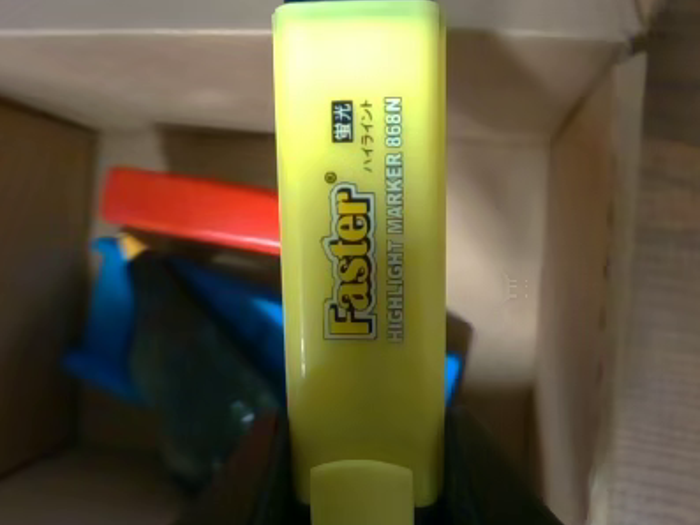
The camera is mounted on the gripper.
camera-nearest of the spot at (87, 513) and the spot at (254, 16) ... The spot at (254, 16).
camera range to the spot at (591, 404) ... 118 millimetres.
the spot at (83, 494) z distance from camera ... 194 millimetres.
